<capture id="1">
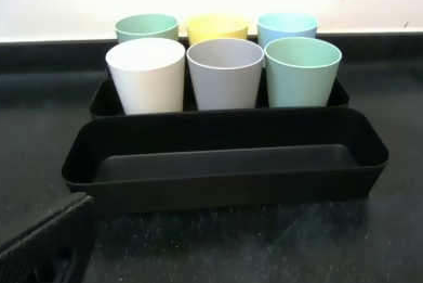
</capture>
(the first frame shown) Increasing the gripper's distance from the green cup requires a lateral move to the left.
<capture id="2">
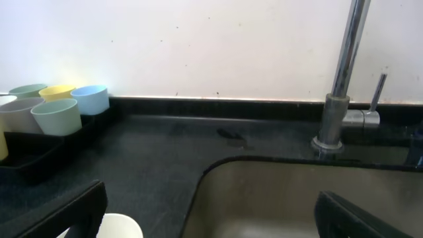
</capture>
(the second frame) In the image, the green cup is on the left.
